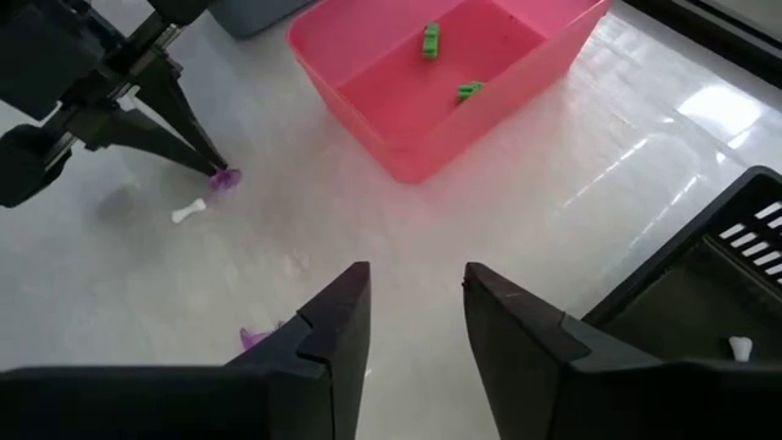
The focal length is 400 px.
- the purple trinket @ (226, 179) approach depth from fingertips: 19.0 cm
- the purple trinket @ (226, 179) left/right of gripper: Left
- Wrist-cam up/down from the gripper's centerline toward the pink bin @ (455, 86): Up
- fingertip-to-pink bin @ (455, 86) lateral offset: 3.9 cm to the right
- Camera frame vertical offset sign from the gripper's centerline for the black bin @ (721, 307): Down
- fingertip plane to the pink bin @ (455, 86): 22.2 cm
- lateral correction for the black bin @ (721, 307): 17.4 cm to the right
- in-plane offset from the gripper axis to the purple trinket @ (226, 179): 13.1 cm to the left, 2.1 cm down
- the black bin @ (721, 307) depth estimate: 21.8 cm
